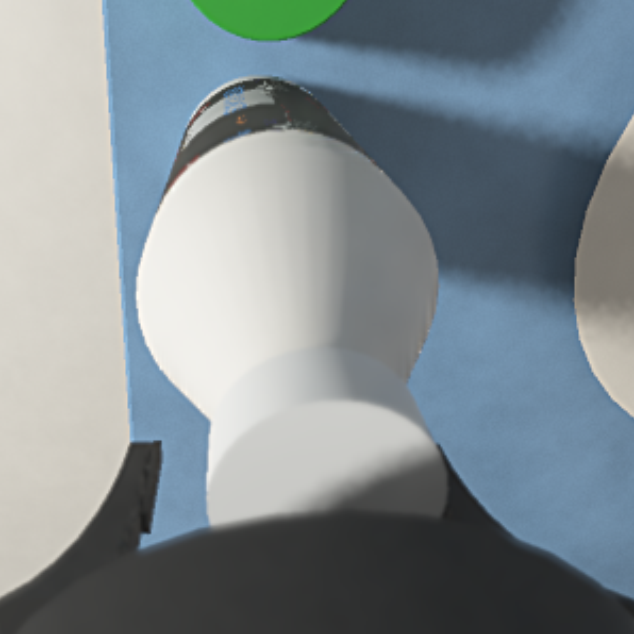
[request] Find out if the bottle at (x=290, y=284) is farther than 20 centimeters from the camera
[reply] No.
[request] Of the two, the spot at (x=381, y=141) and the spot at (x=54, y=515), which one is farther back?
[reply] The spot at (x=54, y=515).
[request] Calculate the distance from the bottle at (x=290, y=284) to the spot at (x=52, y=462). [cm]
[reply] 111.3 centimeters.
